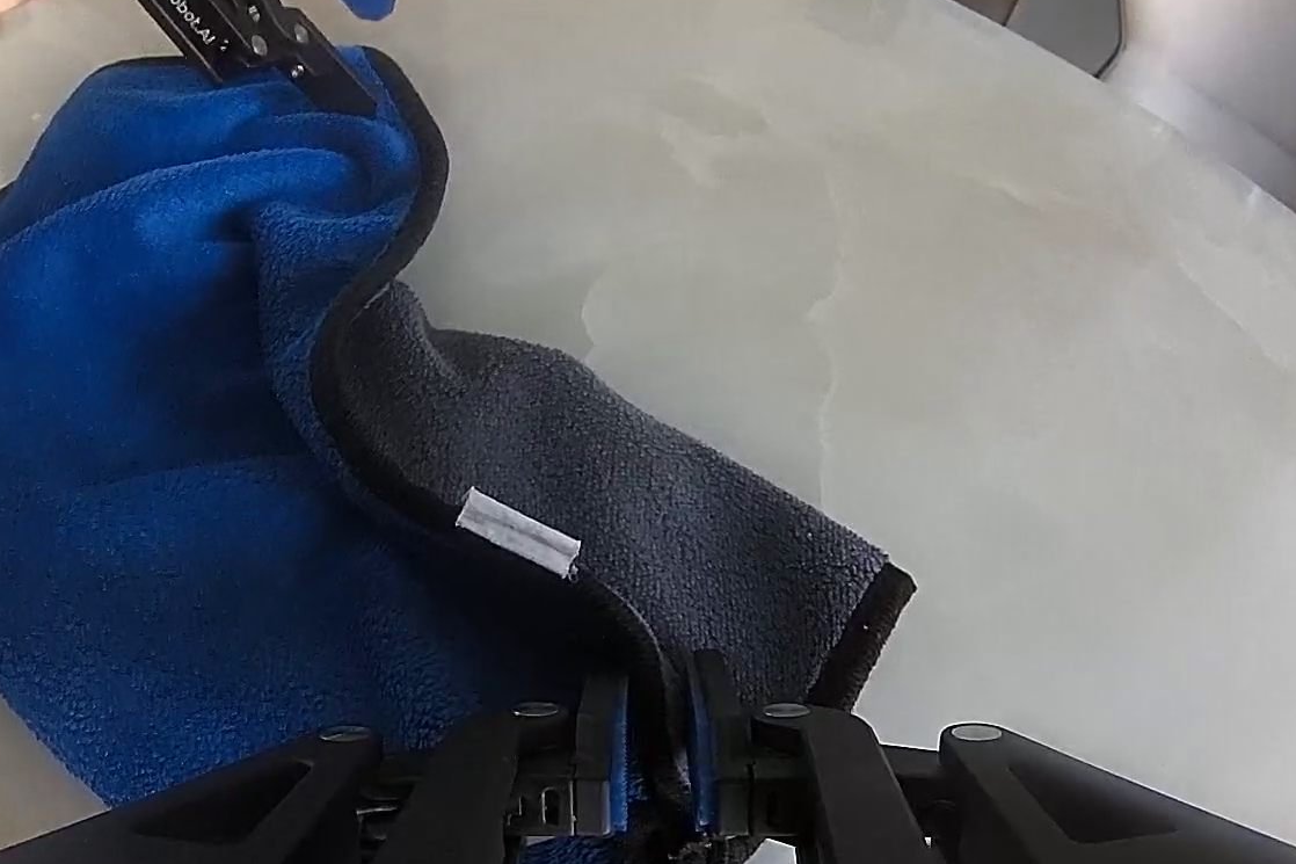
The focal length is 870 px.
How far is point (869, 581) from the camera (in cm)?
15.6
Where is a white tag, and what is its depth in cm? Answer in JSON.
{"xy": [521, 534], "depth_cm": 14.0}
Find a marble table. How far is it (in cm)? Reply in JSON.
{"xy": [1054, 355], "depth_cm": 25.3}
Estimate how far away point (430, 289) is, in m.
0.234
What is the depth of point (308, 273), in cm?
18.6
